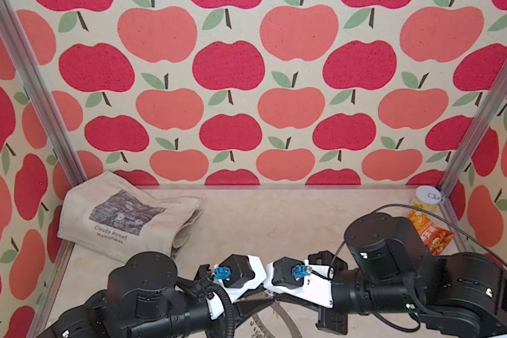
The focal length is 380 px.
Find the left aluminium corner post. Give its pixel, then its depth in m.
(7, 19), 0.860 m
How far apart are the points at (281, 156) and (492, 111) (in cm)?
58.6
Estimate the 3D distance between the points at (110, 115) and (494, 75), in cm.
103.7
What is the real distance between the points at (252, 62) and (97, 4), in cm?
38.5
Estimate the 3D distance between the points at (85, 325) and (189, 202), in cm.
75.4
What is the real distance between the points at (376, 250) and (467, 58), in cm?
82.9
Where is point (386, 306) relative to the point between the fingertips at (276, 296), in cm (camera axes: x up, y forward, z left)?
1.2, -12.5, -11.7
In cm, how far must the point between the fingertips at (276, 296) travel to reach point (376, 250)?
21.1
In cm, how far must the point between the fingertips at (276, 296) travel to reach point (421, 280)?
22.3
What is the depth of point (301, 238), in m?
1.11
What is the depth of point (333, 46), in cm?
94.8
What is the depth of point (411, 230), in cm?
39.1
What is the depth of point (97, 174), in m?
1.20
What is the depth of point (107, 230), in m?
1.03
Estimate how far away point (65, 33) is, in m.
0.91
